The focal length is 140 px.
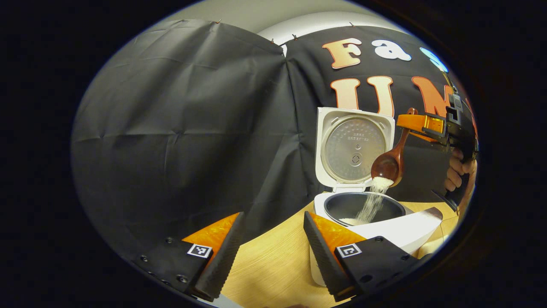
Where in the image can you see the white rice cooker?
(410, 231)

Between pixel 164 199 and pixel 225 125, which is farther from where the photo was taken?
pixel 225 125

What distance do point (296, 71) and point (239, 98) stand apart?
2.010ft

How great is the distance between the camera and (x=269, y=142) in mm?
784

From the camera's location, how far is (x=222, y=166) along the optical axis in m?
0.594

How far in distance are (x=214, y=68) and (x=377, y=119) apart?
29.24 inches

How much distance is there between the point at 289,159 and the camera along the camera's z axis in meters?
0.835

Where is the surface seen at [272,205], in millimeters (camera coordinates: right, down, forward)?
(-2, 333, 771)

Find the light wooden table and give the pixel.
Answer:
[273,261]

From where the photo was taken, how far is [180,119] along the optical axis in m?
0.435

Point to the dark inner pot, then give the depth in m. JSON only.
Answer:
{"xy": [342, 205], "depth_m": 0.343}

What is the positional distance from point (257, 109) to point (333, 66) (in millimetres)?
588

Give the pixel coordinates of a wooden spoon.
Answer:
[390,160]

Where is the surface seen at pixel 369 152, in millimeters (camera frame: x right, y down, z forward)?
(288, -12, 337)

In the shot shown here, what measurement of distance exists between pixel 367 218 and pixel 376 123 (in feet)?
1.056

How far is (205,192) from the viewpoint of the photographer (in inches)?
21.16

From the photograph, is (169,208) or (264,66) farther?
(264,66)

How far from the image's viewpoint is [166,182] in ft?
1.349

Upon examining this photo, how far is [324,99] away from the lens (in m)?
0.757

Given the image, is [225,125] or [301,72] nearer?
[225,125]

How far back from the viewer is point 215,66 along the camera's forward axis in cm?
51.3
